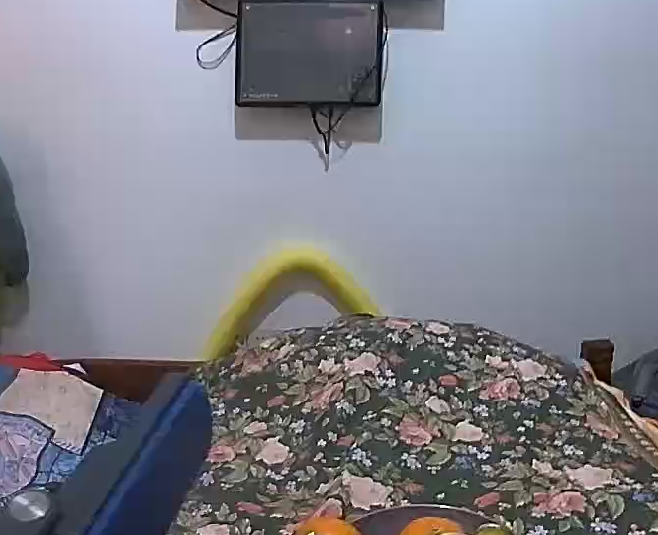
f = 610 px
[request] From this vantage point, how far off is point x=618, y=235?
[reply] 1.78 m
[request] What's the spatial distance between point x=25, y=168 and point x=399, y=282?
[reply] 1.22 m
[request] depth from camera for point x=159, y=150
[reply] 1.71 m
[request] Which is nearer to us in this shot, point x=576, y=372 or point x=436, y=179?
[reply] point x=576, y=372
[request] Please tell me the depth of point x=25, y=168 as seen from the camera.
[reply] 1.72 m
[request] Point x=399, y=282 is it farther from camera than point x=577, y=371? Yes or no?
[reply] yes
